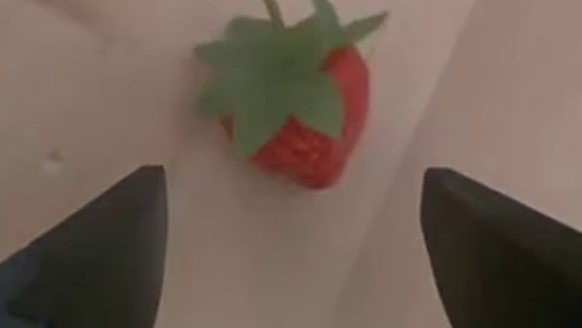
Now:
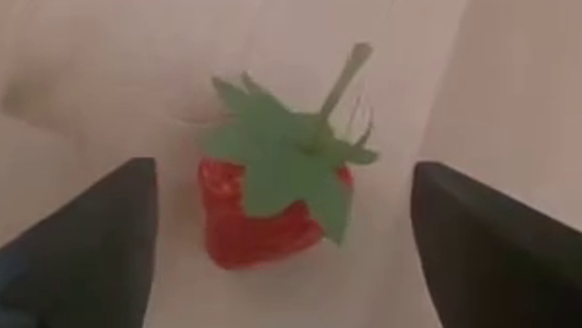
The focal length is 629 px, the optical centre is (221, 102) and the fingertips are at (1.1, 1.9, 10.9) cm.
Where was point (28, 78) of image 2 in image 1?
out of view
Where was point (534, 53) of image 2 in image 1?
[549, 21]
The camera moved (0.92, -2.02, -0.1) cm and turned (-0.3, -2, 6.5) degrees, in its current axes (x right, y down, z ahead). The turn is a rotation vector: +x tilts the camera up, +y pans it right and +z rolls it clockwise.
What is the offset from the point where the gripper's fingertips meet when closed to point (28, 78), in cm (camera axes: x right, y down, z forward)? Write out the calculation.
In image 1: out of view, so can't triangulate
Depth by eye ≈ 13.5 cm
Right of the camera = (x - centre x) × depth / focal length = (28 - 221) × 13.5 / 629 = -4.1 cm
Down from the camera = (y - centre y) × depth / focal length = (78 - 102) × 13.5 / 629 = -0.5 cm
Offset = (right, down, depth) - fingertips = (-4.1, -0.5, 13.5) - (1.1, 1.9, 10.9) = (-5.2, -2.4, 2.6) cm
Would the fingertips close on that exact spot? no
